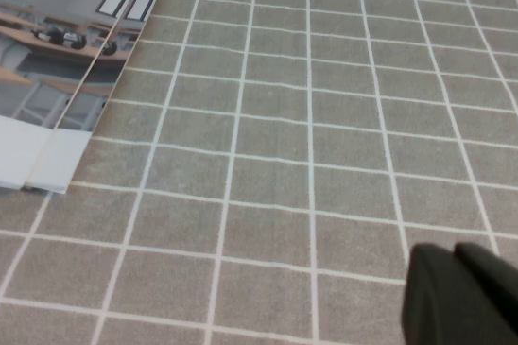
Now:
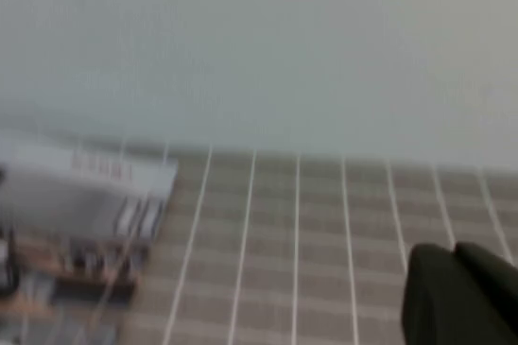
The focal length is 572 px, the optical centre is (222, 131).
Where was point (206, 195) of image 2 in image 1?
out of view
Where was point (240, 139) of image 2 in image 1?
out of view
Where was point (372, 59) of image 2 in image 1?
out of view
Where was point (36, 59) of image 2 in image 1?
out of view
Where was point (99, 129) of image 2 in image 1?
out of view
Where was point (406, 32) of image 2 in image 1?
out of view
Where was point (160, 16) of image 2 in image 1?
out of view
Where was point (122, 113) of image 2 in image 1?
out of view
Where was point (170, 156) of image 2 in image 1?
out of view
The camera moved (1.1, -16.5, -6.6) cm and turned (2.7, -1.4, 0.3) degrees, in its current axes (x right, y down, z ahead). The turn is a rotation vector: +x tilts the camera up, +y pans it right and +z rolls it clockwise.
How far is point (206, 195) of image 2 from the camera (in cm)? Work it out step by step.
Match in image 1: out of view, so can't triangulate
Depth ≈ 57.7 cm
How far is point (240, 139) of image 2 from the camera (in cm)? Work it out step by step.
Match in image 1: out of view, so can't triangulate
Depth ≈ 64.1 cm
